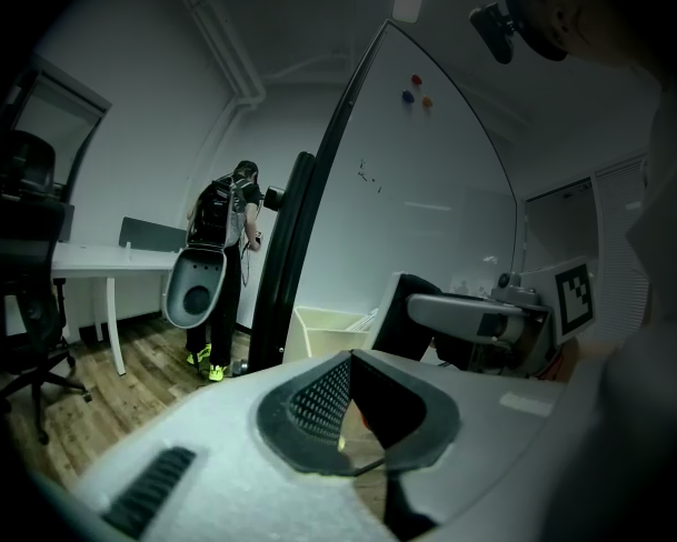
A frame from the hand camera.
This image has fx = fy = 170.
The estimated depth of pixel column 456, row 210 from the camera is 319 mm.
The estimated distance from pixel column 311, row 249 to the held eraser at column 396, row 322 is 119 mm.
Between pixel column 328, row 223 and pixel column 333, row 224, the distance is 6 mm.
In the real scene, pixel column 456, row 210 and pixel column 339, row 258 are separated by 312 mm, point to point.
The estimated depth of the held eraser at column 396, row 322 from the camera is 144 mm.
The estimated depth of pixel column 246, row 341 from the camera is 1709 mm.
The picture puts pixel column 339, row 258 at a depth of 206 mm.
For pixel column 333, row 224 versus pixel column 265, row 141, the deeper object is pixel column 265, row 141.
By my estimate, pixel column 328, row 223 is 194 mm from the camera.
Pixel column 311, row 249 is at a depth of 189 mm.
